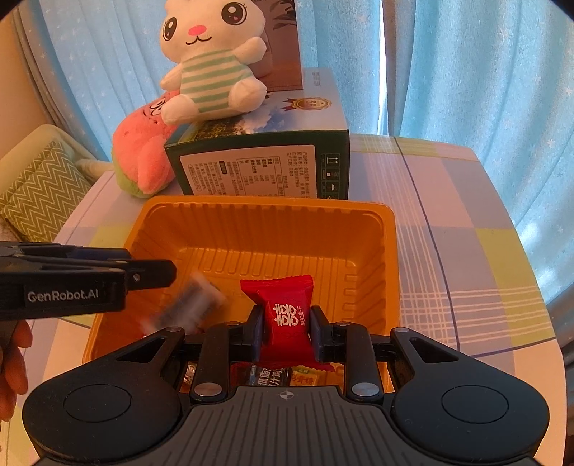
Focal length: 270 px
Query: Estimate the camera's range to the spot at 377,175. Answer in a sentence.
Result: The distance from the camera to the spot at 377,175 is 386 millimeters.
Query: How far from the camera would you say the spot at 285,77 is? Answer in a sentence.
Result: Measured from the camera, the spot at 285,77 is 306 millimeters away.
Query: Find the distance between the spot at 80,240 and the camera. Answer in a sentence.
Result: The distance between the camera and the spot at 80,240 comes out to 368 millimeters.
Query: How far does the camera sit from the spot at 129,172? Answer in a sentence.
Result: From the lens, the spot at 129,172 is about 347 millimeters away.
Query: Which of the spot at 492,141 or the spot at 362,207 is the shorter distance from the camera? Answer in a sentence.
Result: Comparing the spot at 492,141 with the spot at 362,207, the nearer to the camera is the spot at 362,207.
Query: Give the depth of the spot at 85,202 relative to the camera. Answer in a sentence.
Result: The camera is separated from the spot at 85,202 by 433 millimeters.
